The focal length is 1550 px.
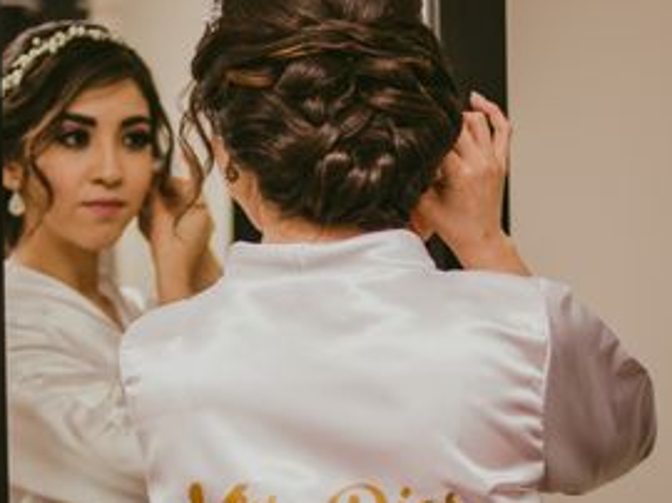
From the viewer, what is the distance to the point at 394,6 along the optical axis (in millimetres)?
1180

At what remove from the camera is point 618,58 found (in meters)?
2.15

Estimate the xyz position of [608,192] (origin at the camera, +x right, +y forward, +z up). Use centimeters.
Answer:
(37, 214, 8)

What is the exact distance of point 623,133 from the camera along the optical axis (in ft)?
7.04

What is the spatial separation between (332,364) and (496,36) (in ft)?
1.51

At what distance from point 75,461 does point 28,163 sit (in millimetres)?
255

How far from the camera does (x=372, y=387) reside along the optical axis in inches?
44.4

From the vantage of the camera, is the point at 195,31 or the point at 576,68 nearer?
the point at 195,31

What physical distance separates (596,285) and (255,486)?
3.54 ft

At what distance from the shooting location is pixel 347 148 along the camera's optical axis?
3.80ft

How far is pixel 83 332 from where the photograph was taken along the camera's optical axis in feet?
4.29

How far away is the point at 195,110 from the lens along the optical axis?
1.30 m

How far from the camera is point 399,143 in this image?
1177mm

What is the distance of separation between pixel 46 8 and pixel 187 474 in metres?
0.41

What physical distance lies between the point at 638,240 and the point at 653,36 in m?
0.28

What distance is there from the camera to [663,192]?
7.13ft

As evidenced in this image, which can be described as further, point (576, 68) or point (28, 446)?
point (576, 68)

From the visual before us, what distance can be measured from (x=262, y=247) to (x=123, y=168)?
0.20 m

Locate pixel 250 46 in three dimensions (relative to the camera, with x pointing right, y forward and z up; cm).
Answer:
(-6, 117, 15)

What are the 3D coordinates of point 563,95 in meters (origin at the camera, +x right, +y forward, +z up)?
(0.31, 2.11, 0.21)

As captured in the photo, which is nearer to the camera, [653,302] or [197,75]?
[197,75]
